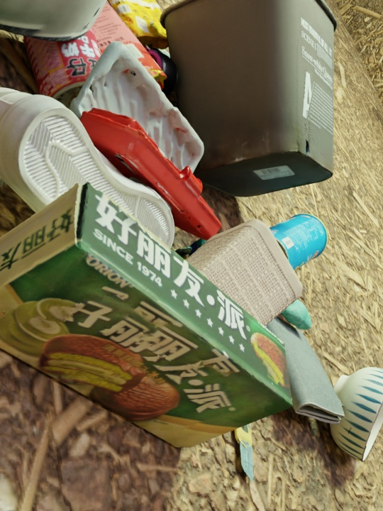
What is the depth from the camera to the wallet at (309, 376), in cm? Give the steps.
Opposite edges: (276, 317), (329, 423)
True size parallel to the image plane ≈ 14.1 cm
Apparent size = √((329 − 276)² + (423 − 317)²) = 119 px
Focal length ≈ 650 px
Distance from the camera = focal length × true size / apparent size = 650 × 14.1 / 119 = 77.0 cm
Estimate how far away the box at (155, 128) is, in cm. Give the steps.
Opposite edges: (94, 65), (215, 234)
True size parallel to the image plane ≈ 19.9 cm
Apparent size = √((215 − 94)² + (234 − 65)²) = 208 px
Distance from the camera = focal length × true size / apparent size = 650 × 19.9 / 208 = 62.2 cm
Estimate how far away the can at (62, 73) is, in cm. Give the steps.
Opposite edges: (26, 52), (100, 52)
True size parallel to the image plane ≈ 7.0 cm
Apparent size = 100 − 26 = 74 px
Distance from the camera = focal length × true size / apparent size = 650 × 7.0 / 74 = 61.5 cm
